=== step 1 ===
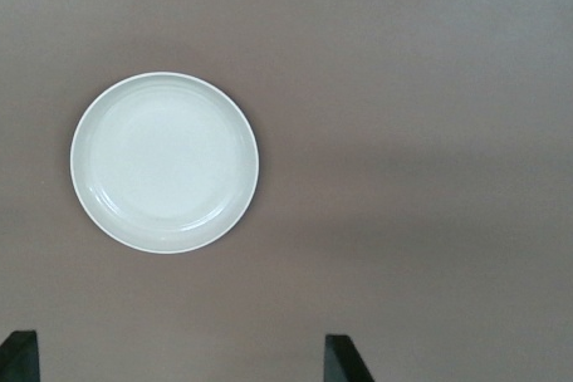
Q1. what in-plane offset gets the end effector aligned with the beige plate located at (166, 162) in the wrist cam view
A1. It needs 4.2 centimeters left and 2.2 centimeters up.

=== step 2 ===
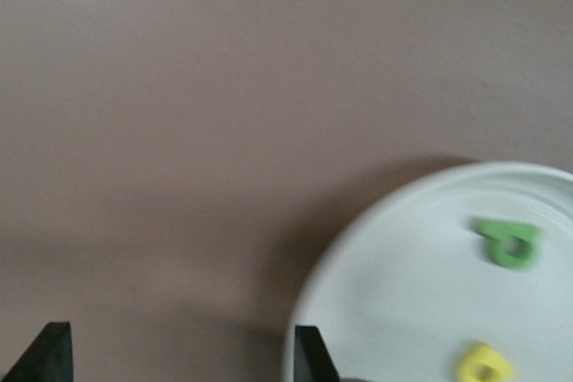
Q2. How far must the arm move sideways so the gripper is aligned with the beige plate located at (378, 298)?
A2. 9.5 centimeters right or so.

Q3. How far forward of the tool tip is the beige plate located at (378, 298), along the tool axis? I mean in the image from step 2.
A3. 8.4 centimeters in the pointing direction.

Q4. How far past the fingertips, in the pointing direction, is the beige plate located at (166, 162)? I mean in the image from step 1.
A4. 37.8 centimeters or so.

